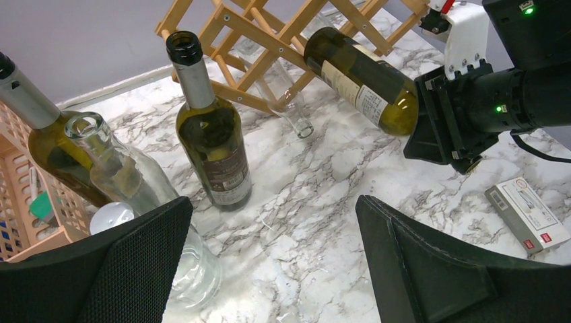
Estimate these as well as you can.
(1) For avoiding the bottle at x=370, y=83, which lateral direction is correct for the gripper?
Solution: left
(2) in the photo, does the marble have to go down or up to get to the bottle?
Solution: up
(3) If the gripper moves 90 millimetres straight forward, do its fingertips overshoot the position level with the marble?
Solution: no
